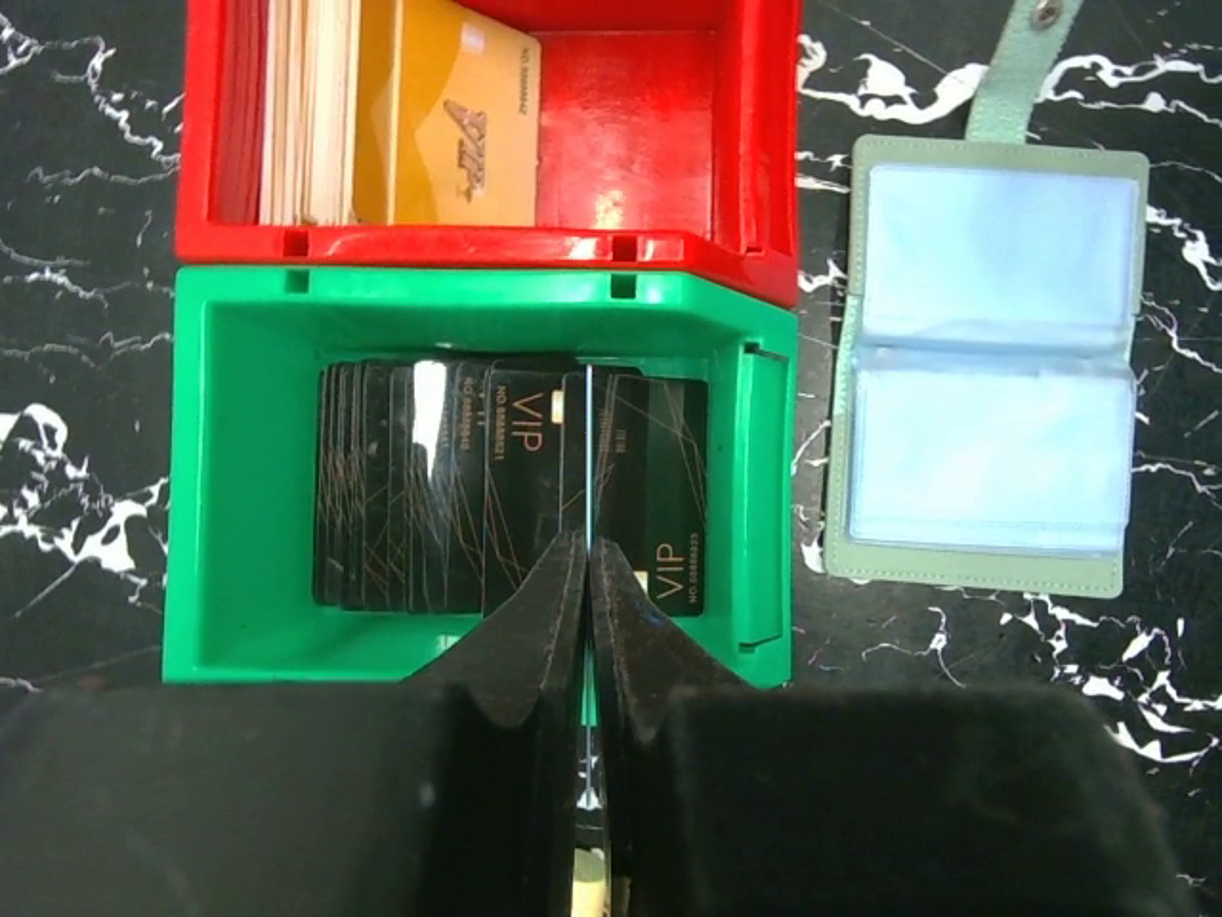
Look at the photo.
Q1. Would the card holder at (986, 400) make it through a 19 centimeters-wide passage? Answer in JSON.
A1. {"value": true}

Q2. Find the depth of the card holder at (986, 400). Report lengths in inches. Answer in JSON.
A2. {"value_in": 10.3}

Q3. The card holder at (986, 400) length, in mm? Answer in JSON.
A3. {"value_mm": 159}

